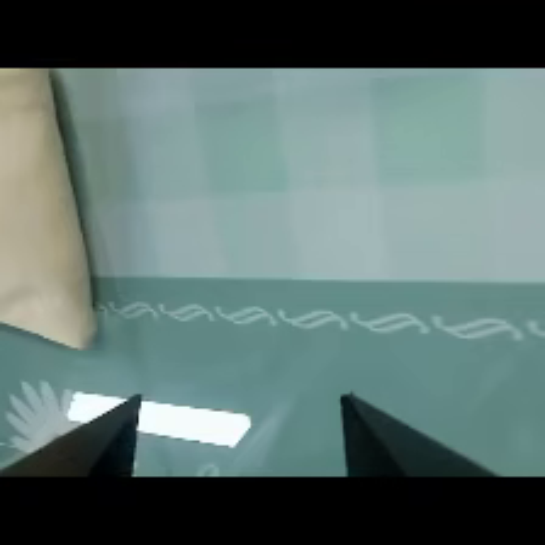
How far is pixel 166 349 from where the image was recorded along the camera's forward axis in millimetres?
309

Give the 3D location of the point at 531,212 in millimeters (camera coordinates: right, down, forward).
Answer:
(108, -33, 205)

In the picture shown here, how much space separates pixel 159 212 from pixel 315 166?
0.085 m

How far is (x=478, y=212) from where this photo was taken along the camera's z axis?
0.698 ft

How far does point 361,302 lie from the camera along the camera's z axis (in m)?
0.246

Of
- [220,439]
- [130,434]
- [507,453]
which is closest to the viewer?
[130,434]

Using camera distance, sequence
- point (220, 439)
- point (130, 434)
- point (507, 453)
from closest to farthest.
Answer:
point (130, 434) < point (507, 453) < point (220, 439)

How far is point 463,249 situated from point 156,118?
148 mm

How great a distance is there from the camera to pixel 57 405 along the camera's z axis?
374 mm

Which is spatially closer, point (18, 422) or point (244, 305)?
point (244, 305)

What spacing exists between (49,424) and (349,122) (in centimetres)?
28.5

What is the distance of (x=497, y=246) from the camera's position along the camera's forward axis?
0.700 ft

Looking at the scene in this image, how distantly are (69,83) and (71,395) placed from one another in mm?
191

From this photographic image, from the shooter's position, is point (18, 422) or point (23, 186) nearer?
point (23, 186)

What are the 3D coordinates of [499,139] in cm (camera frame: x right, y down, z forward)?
(9.5, -5.9, 20.2)

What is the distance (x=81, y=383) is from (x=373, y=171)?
0.741ft

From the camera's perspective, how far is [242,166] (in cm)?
25.0

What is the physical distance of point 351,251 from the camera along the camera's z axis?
9.45 inches

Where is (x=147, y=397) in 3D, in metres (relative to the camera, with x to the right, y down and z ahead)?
(-0.053, 0.056, 0.330)

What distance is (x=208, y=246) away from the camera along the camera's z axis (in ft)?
0.895

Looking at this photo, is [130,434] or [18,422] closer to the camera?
[130,434]

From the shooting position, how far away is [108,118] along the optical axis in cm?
27.2

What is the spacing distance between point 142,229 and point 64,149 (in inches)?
2.32
